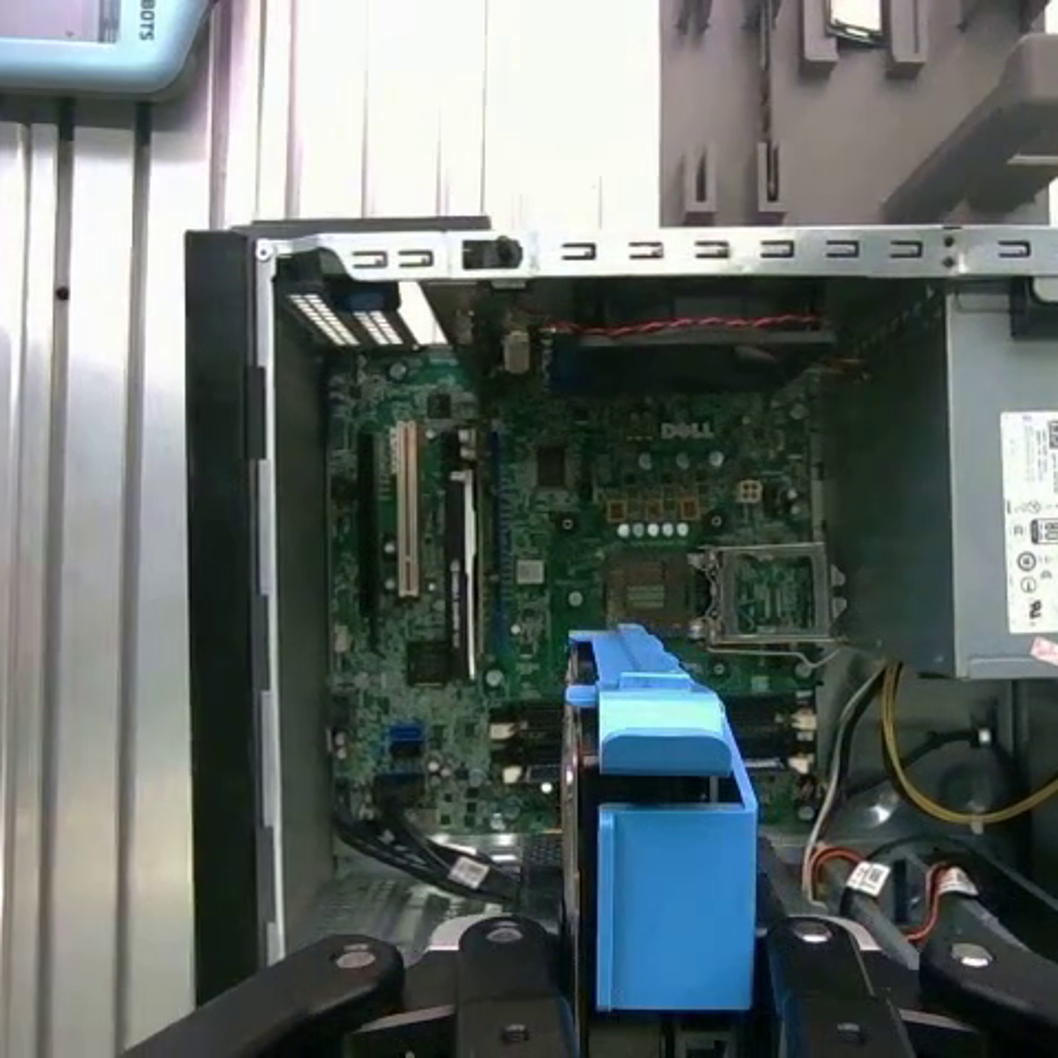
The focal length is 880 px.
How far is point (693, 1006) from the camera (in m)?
0.11
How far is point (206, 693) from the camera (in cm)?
28.0
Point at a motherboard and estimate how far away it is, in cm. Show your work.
Location: (510, 512)
Endpoints: (331, 590), (827, 590)
Size in the image = 827 − 331 = 496 px
Actual size ≈ 24.4 cm
Distance from the camera = focal length × actual size / size in the image = 880 × 24.4 / 496 = 43.3 cm
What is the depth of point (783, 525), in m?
0.45
